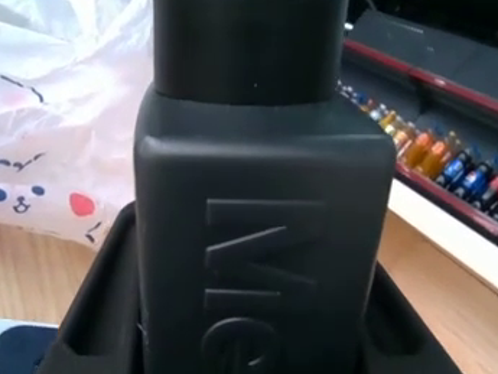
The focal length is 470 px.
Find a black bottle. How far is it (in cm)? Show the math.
Position in the image: (264, 165)
Edge pixels: (138, 198), (379, 231)
Apparent size = √((379 − 138)² + (231 − 198)²) = 243 px
Actual size ≈ 3.4 cm
Depth = focal length × actual size ÷ apparent size = 470 × 3.4 ÷ 243 = 6.6 cm
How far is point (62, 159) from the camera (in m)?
0.27
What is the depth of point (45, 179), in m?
0.27
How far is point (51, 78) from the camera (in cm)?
22.8
